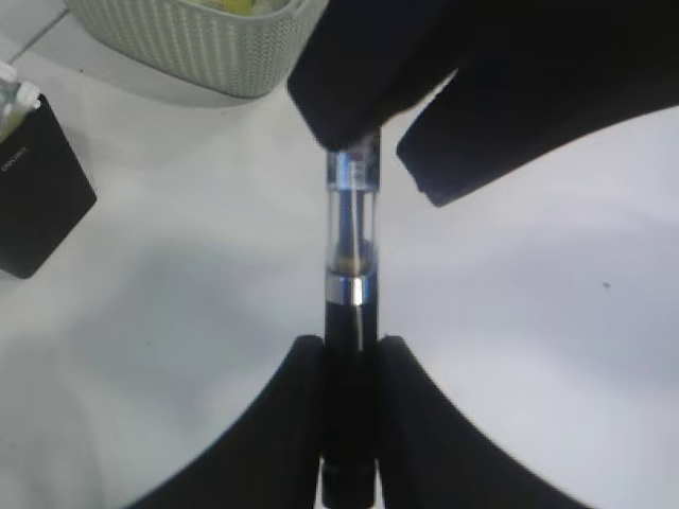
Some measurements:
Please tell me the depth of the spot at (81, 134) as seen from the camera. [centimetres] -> 40.4 centimetres from the camera.
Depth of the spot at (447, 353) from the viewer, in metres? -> The depth is 0.348 metres.
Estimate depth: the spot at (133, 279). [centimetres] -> Maybe 35.1 centimetres.
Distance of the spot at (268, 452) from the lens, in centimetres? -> About 7.4 centimetres from the camera.
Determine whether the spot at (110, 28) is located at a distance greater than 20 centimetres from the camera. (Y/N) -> Y.
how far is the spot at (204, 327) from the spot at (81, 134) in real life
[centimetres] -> Approximately 18.8 centimetres.
